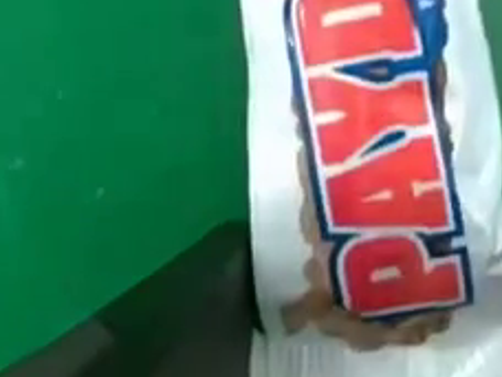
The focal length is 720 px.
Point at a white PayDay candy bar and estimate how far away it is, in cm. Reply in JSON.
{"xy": [401, 307], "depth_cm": 9.7}
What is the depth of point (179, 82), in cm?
11.2
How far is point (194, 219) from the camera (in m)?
0.111
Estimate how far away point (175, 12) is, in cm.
11.2
